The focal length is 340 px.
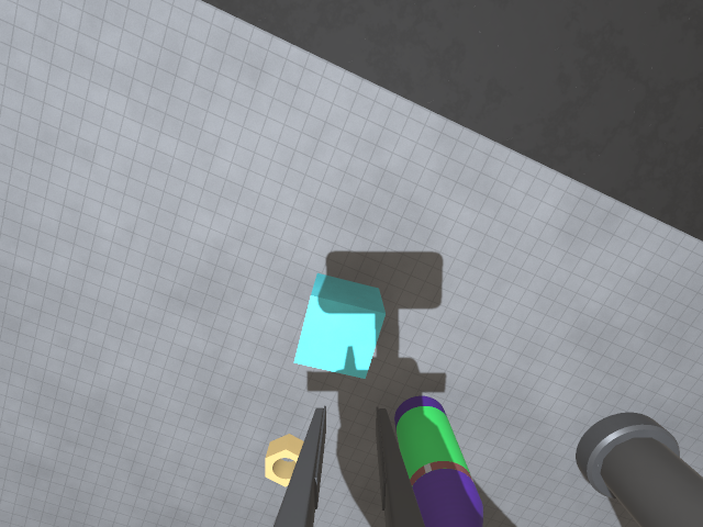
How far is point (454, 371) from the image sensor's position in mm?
325

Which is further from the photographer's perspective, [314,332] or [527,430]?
[527,430]

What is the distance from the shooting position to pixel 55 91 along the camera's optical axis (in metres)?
0.258

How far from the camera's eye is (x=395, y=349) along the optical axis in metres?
0.318

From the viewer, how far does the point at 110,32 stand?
9.78 inches

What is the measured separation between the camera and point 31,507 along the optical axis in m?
0.361

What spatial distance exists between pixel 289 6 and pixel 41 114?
0.994 metres

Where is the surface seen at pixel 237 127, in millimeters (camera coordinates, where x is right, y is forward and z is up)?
(-89, 266, 106)

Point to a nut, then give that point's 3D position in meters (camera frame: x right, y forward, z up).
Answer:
[282, 467], at (-0.069, 0.342, -0.203)

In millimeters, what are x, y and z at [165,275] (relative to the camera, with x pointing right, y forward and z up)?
(-161, 297, -10)

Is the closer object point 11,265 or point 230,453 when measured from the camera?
point 11,265

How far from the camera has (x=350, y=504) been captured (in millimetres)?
365

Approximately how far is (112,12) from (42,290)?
0.232 m

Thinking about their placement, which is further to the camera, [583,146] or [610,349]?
[583,146]

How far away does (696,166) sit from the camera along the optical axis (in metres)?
1.149

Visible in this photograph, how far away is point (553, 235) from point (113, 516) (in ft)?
1.715

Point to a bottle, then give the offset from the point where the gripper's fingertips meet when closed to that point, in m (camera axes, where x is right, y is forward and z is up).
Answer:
[436,466], offset (0.063, 0.138, -0.097)

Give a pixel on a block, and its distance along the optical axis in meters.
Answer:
(341, 326), 0.250 meters

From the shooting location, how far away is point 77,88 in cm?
25.8

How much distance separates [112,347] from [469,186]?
0.347m
